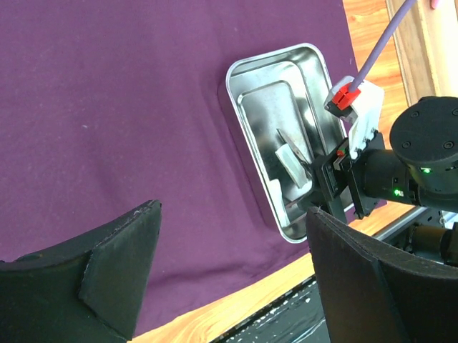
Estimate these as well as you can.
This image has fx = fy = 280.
Measured left/right from the fingertips, the tray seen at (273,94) sits five centimetres to the right.
Measured against the claw, the purple cloth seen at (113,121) lies left.
